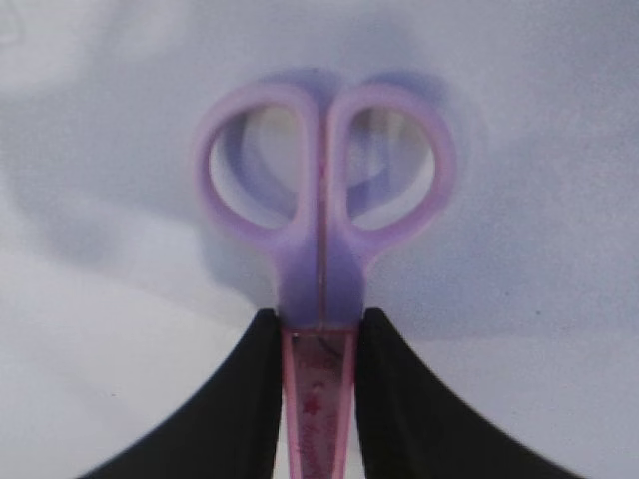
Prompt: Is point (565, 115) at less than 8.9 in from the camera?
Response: yes

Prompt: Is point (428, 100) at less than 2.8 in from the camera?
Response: no

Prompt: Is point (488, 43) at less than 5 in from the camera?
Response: yes

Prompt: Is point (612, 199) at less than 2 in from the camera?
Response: no

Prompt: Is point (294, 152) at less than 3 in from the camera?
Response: no

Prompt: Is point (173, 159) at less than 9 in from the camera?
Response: yes

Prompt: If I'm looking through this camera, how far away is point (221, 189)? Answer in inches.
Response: 4.4

